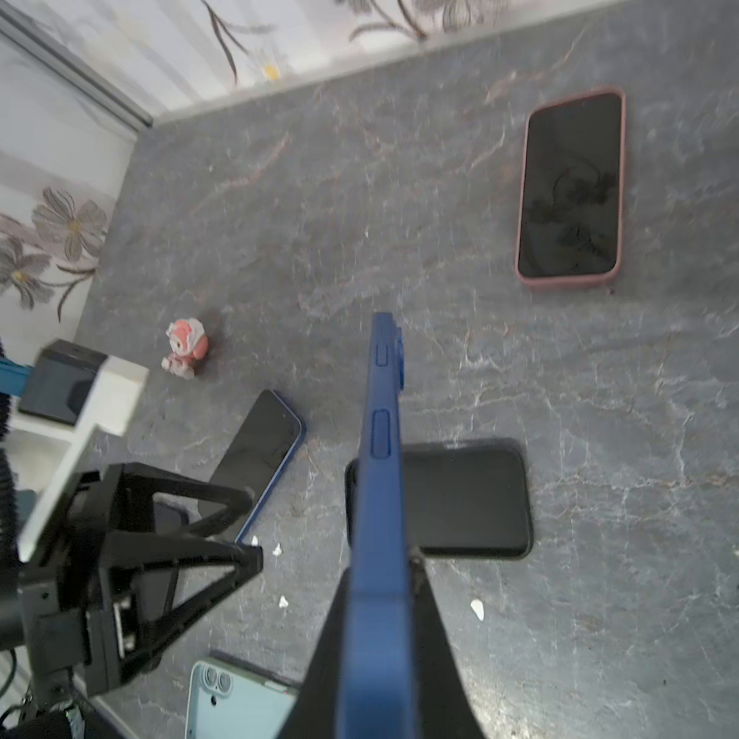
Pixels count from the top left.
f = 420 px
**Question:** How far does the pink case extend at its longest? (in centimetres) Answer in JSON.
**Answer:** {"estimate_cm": 15}

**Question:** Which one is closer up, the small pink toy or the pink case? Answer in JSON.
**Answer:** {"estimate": "pink case"}

